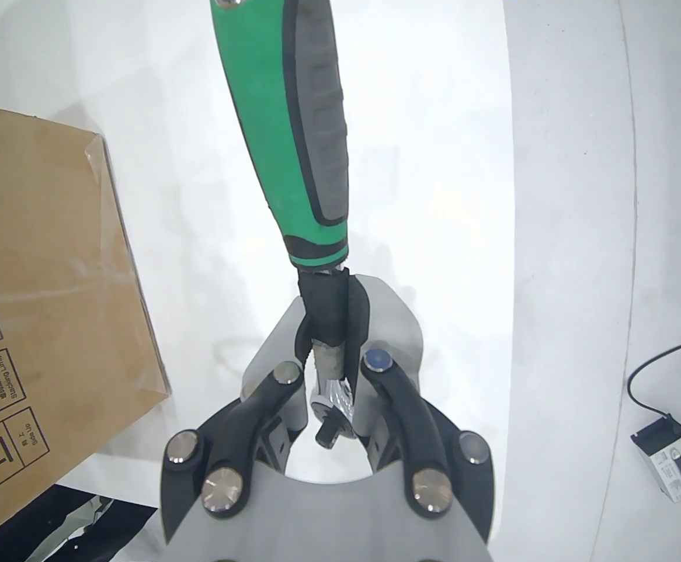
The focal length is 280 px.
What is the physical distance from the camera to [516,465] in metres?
0.780

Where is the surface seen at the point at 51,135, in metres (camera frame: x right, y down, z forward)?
(-0.203, -0.102, 0.185)

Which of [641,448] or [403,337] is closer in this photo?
[403,337]

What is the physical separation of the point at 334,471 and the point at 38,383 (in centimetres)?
23.1

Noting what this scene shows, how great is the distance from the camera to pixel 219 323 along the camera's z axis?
0.241 metres

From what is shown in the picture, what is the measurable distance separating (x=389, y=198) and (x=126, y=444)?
37.8cm

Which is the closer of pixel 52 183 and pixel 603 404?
pixel 52 183

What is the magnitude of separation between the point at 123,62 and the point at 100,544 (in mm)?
1094

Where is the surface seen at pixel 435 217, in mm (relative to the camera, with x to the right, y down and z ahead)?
(63, -40, 185)

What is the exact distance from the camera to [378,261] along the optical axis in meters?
0.199

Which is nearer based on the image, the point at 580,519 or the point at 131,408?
the point at 131,408

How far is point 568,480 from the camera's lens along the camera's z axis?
75.7 cm

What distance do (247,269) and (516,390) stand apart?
0.820m

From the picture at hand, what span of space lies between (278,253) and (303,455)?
185mm

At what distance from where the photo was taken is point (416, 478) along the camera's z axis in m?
0.060

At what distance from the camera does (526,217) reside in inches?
26.35

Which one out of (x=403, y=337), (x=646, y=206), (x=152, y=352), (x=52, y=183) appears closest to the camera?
(x=403, y=337)

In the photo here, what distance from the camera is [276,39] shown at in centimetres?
6.3

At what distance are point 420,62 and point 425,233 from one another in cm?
10.6

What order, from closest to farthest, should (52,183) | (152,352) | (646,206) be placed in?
(52,183) → (152,352) → (646,206)

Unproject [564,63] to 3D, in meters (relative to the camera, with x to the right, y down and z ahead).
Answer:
(0.512, -0.498, 0.593)

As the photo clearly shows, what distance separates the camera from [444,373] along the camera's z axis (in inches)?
8.17

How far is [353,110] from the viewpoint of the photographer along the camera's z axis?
0.181 meters
